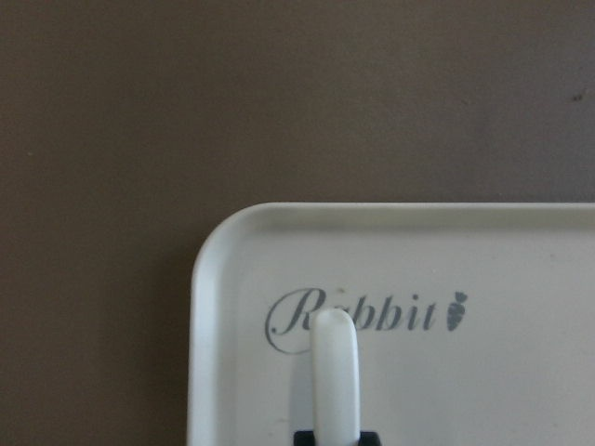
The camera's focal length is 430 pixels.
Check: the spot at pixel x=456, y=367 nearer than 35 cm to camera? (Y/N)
Y
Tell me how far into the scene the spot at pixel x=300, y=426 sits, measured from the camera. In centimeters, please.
17.7 cm
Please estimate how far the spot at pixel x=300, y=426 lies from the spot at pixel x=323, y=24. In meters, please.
0.188 m
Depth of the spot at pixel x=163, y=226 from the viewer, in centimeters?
19.5 cm
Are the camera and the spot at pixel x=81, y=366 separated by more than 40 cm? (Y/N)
N
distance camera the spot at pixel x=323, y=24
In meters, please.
0.215 m
